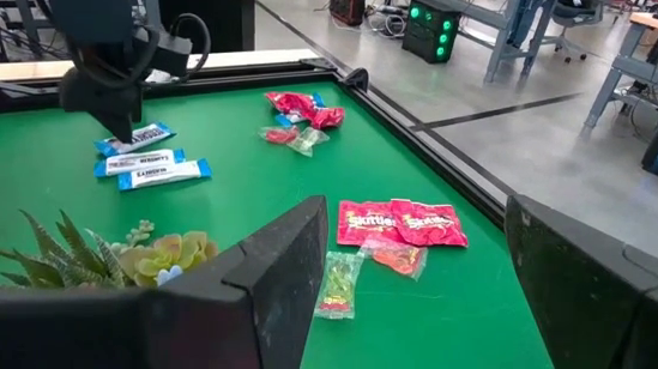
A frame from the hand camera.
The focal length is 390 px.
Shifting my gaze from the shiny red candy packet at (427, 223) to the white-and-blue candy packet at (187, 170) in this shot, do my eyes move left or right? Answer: left
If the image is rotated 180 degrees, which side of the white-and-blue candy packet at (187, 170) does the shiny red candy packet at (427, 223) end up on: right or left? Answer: left
